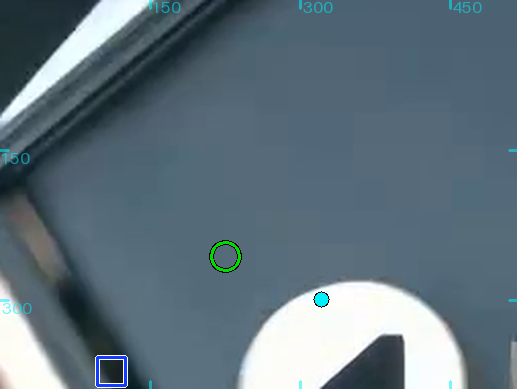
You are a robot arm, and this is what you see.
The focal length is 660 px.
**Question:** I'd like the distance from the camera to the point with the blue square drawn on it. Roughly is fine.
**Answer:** ~0.33 m.

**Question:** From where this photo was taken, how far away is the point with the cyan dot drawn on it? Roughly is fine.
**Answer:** ~0.27 m.

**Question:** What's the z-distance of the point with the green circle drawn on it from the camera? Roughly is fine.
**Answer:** ~0.34 m.

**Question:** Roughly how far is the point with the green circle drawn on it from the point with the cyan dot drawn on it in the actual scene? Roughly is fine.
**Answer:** ~0.08 m.

